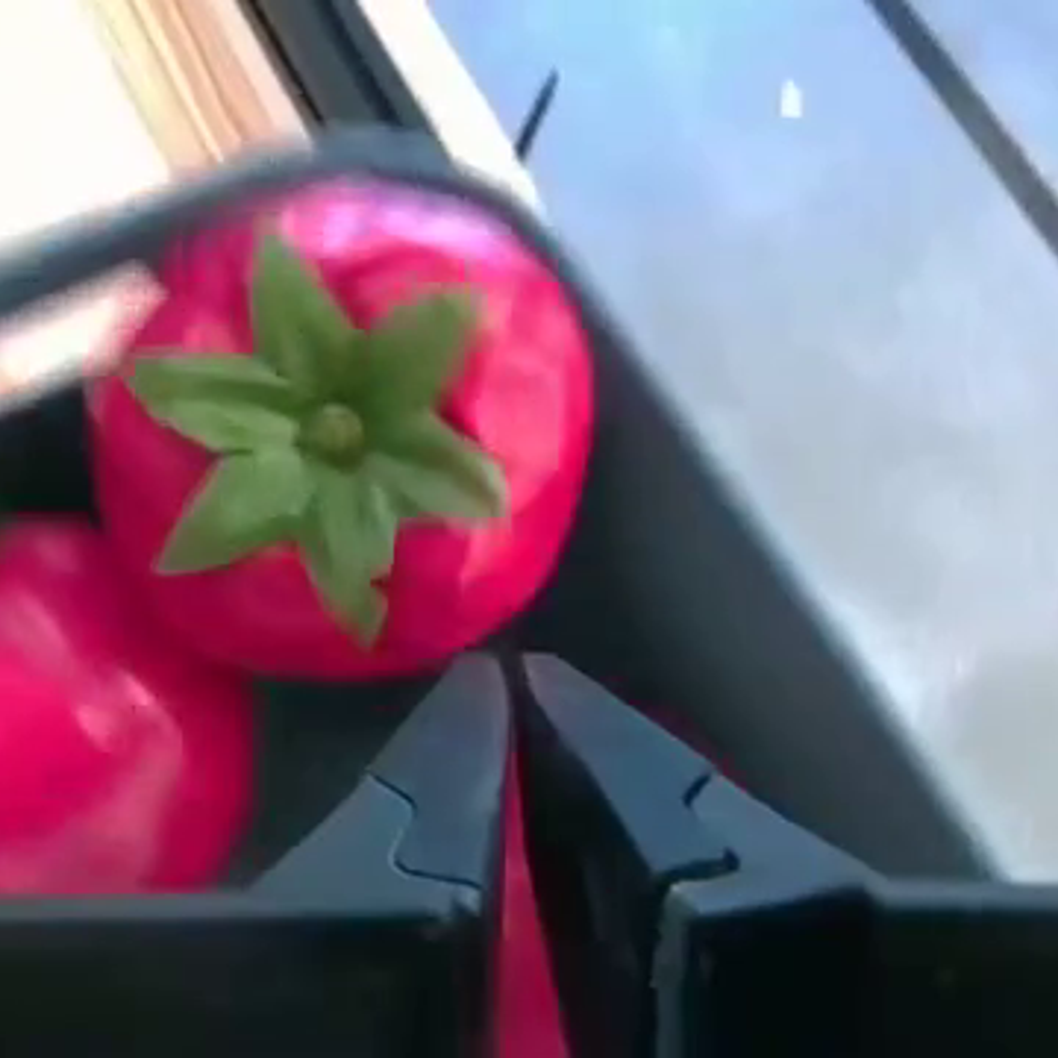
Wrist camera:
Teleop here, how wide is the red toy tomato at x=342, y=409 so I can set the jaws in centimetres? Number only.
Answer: 6
